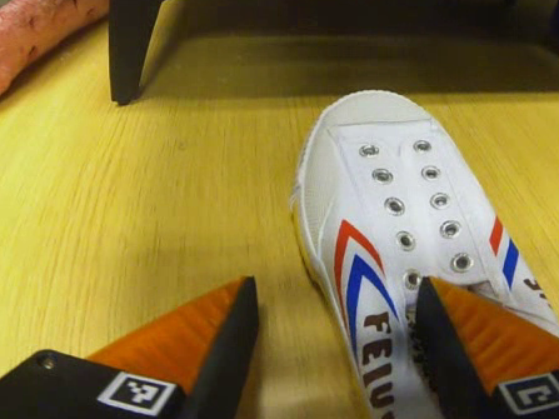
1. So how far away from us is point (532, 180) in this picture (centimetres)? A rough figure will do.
around 22 cm
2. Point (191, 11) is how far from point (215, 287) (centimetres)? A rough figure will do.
around 32 cm
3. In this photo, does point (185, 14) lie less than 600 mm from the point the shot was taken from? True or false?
true
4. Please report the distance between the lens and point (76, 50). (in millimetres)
around 318 mm
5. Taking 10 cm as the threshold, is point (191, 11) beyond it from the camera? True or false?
true
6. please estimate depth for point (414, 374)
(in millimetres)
around 127 mm
